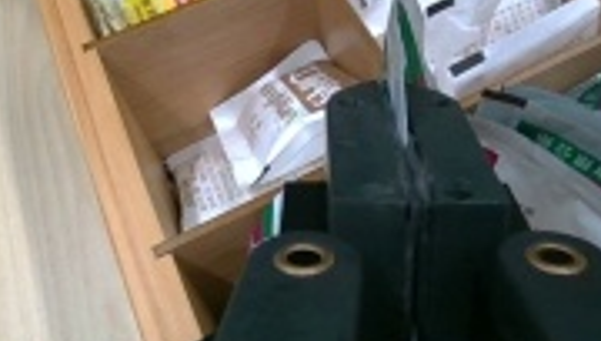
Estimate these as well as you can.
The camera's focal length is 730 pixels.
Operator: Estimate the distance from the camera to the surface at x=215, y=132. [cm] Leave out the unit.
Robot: 25.7
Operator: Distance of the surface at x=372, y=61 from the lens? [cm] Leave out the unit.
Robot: 19.5
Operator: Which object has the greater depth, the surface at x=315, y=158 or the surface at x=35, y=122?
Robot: surface at x=35, y=122
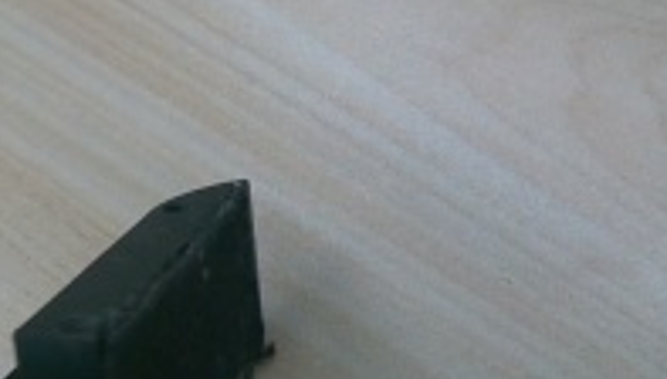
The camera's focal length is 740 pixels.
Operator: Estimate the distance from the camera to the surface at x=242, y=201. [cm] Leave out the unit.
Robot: 8.8
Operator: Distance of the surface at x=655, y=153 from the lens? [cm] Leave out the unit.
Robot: 11.0
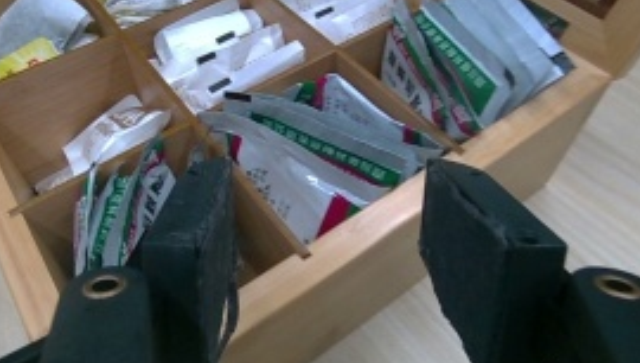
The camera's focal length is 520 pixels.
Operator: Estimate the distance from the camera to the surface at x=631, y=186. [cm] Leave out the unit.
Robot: 27.9
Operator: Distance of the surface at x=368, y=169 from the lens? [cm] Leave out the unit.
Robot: 19.1
